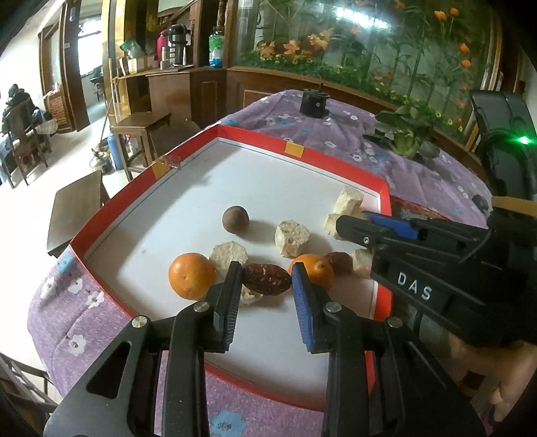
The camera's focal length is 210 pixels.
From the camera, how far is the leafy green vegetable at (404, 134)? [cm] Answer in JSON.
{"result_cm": 33.8}

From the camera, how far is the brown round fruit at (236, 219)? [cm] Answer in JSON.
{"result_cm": 17.2}

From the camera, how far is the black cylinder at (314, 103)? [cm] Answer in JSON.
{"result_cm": 41.8}

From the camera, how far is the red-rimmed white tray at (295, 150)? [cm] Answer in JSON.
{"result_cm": 27.0}

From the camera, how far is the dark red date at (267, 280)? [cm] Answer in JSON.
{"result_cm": 11.6}

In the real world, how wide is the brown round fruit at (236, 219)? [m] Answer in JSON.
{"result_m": 0.025}

